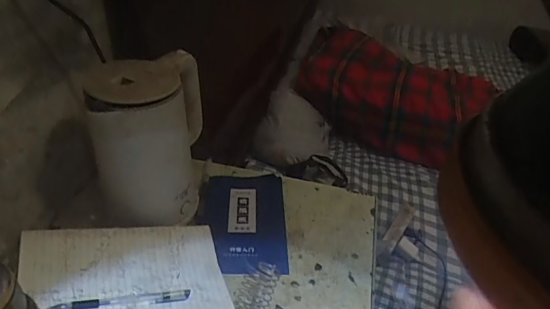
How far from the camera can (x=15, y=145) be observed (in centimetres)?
56.3

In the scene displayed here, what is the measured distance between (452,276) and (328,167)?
1.396ft

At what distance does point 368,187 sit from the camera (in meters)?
1.24

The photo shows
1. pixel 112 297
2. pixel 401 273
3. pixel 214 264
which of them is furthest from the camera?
pixel 401 273

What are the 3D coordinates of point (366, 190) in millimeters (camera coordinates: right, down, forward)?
(270, 106, 1236)

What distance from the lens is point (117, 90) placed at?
53.5 cm

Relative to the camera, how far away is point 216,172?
76.1 centimetres

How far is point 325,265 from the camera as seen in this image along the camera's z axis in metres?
0.62

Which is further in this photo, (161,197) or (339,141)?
(339,141)

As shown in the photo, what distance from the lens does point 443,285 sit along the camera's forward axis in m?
1.01

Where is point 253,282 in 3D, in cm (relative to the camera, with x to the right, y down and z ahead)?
(-3.0, 18.1, 59.5)

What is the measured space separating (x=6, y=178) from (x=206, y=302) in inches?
12.18

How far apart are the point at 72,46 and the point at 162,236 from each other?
1.043ft

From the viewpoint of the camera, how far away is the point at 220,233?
25.61 inches

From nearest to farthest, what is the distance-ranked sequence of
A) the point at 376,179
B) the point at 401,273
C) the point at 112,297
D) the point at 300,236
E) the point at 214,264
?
the point at 112,297 → the point at 214,264 → the point at 300,236 → the point at 401,273 → the point at 376,179

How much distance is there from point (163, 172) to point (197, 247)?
12.1 cm

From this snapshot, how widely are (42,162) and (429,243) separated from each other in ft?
2.95

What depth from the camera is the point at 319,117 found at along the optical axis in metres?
1.39

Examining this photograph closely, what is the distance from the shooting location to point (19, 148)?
0.57m

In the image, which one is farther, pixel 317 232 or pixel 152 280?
pixel 317 232

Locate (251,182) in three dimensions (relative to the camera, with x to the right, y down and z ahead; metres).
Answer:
(-0.041, 0.050, 0.750)

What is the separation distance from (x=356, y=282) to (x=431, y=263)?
52.1cm

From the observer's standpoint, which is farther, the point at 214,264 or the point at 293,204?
the point at 293,204
